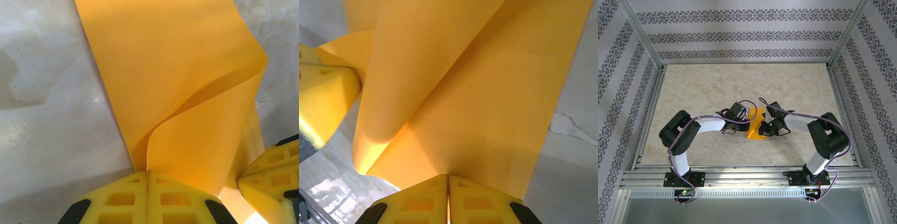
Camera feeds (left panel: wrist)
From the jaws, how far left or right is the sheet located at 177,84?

1.6 cm right

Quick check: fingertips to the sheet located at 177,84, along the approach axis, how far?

2.7 cm

